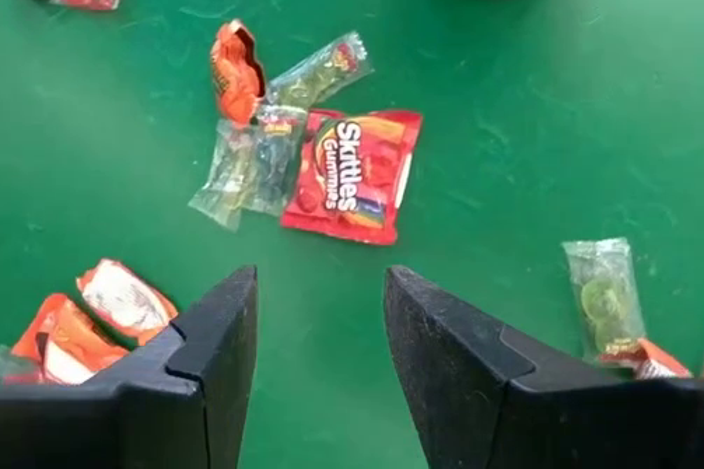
Input: To crop away whatever lies beyond the red pack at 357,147, on the side opposite the orange packet at 240,81, which edge of the image would you trim, left or right?
Output: Right.
Input: To find the orange packet at 240,81 in the image after spotting the red pack, should I look right or left?
Output: Left.
